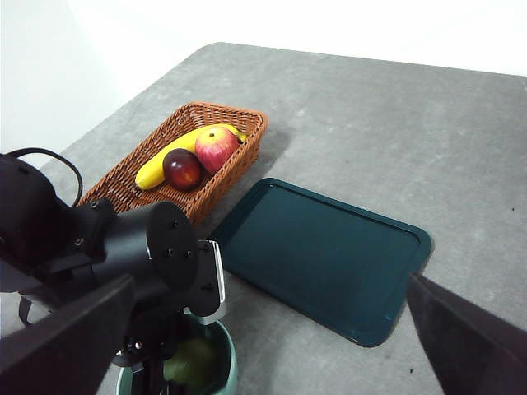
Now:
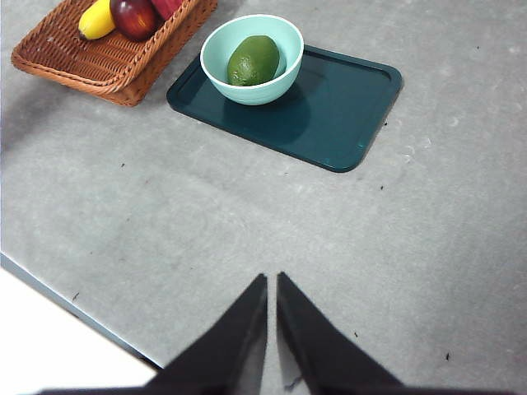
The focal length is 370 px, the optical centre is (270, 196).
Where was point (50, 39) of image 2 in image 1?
[110, 190]
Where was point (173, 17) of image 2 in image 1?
[217, 175]
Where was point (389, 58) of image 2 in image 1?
[418, 217]
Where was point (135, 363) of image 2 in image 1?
out of view
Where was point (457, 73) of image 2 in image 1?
[491, 238]
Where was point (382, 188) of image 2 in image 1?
[412, 371]
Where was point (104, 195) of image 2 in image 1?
hidden
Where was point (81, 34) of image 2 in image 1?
[137, 186]
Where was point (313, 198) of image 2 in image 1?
[336, 377]
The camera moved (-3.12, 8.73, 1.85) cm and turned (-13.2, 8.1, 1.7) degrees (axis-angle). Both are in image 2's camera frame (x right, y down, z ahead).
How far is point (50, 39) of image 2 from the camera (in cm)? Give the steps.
Same point in image 1: (110, 190)
Lens distortion: small
With the camera's turn undone = (110, 190) rotated by (13.2, -8.1, -1.7) degrees = (35, 105)
Parallax in y = 105 - 39 = 66 px
Pixels from centre = 105 - 196 = -91 px
Depth = (focal length * move down - pixels from centre * move ahead) / parallax = (370 * 8.73 - (-91) * 1.85) / 66 = (3230.1 - (-168.35)) / 66 = 3398.45 / 66 = 51.5 cm
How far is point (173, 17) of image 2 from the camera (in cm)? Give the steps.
Same point in image 1: (217, 175)
Lens distortion: small
With the camera's turn undone = (217, 175) rotated by (13.2, -8.1, -1.7) degrees = (157, 87)
Parallax in y = 87 - 17 = 70 px
Pixels from centre = 87 - 196 = -109 px
Depth = (focal length * move down - pixels from centre * move ahead) / parallax = (370 * 8.73 - (-109) * 1.85) / 70 = (3230.1 - (-201.65)) / 70 = 3431.75 / 70 = 49.0 cm
